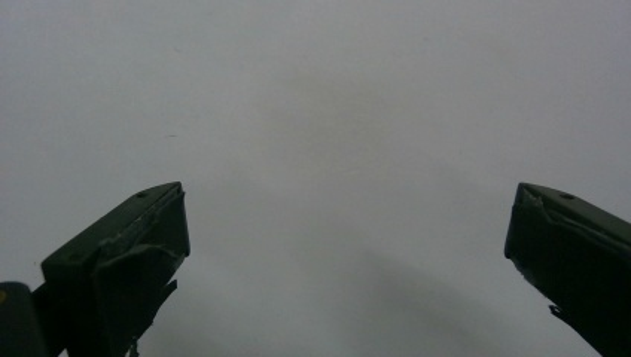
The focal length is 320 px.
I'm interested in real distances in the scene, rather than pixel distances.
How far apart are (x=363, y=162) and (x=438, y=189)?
0.126 feet

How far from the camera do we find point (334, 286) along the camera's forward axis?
0.140 m

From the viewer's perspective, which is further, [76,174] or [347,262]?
[76,174]

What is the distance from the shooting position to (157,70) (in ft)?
0.639

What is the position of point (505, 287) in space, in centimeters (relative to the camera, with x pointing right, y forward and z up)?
(8.1, 13.7, -4.7)

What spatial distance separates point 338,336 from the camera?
5.15 inches

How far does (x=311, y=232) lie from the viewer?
150 millimetres

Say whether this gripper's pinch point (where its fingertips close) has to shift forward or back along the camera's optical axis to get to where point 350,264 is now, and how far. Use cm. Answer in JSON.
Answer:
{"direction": "forward", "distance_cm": 3.1}

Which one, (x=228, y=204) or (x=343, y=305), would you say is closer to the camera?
(x=343, y=305)

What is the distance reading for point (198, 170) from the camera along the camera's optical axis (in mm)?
165

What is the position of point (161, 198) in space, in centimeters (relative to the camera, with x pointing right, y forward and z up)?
(-3.7, 7.8, -0.5)

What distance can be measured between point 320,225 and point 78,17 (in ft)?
0.721

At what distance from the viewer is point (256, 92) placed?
185 mm

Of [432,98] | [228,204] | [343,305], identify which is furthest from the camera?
[432,98]

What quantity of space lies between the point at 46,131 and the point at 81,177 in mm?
40

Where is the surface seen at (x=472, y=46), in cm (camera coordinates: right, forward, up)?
(9.6, 19.6, 8.0)

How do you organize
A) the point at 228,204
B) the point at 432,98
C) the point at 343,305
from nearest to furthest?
the point at 343,305, the point at 228,204, the point at 432,98

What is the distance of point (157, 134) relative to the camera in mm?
175

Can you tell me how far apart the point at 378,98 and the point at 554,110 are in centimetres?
9.5

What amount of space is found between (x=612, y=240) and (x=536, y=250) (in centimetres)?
1.7

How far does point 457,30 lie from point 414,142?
0.293 feet

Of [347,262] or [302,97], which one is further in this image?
[302,97]

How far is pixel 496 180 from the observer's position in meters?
0.158

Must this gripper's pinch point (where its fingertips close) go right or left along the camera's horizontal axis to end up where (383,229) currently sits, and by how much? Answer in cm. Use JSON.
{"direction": "right", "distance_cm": 2.3}

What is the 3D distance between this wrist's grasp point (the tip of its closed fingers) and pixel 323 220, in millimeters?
42

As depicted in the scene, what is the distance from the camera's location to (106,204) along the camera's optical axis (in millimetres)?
159

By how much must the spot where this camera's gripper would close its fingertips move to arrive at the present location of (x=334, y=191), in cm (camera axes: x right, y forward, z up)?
(0.1, 4.6, 0.0)
